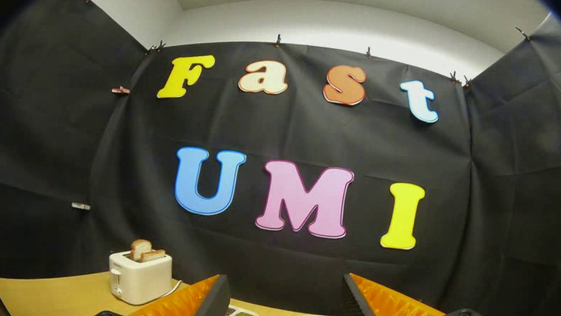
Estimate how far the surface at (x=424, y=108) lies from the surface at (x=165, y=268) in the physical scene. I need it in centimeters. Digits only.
131
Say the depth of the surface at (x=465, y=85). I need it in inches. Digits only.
38
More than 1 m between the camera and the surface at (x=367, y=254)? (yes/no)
no
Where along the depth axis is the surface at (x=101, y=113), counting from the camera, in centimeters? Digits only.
102
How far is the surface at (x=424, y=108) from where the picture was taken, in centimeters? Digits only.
94
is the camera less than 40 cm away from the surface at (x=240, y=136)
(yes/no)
no
